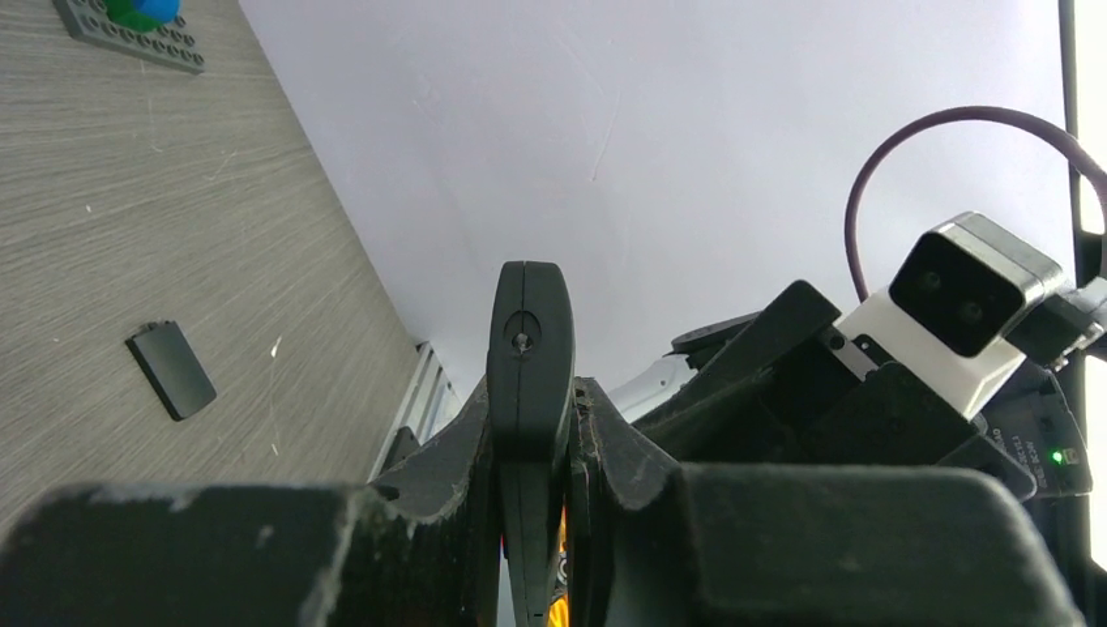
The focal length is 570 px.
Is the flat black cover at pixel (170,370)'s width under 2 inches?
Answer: yes
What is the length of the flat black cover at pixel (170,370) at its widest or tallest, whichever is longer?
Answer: 2.4 inches
